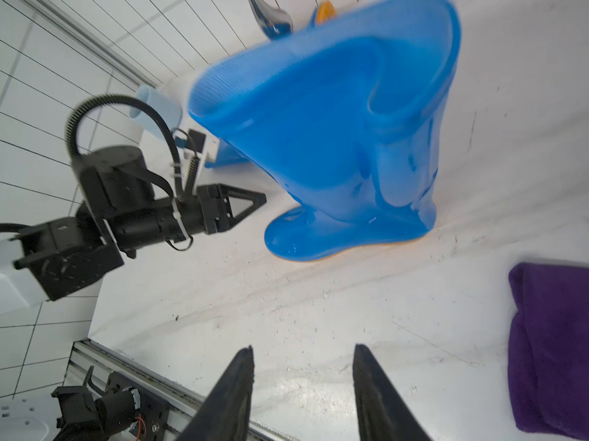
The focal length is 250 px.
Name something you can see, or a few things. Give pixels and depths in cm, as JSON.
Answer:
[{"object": "bare marble table", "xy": [302, 297], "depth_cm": 38.2}]

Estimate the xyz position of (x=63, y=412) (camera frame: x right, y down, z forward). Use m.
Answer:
(-0.345, 0.269, 0.383)

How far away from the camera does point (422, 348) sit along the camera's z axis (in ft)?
0.952

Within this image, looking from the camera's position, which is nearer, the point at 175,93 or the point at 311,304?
the point at 311,304

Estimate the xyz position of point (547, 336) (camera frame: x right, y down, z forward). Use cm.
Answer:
(24.2, 10.4, 22.7)

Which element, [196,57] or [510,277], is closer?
[510,277]

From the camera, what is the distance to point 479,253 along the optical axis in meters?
0.286

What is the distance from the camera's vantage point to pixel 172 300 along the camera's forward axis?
1.715 ft

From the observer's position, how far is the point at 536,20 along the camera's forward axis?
317 mm

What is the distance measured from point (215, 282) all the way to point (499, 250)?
1.454 ft

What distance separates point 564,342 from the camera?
221 millimetres

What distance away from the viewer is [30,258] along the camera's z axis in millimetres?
261

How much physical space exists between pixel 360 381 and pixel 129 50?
3.036 ft

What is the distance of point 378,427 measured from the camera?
0.218 feet

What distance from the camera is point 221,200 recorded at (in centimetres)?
35.3

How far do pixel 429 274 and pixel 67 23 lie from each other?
0.978m

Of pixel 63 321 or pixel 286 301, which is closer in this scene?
pixel 286 301

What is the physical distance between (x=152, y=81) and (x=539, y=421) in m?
1.068
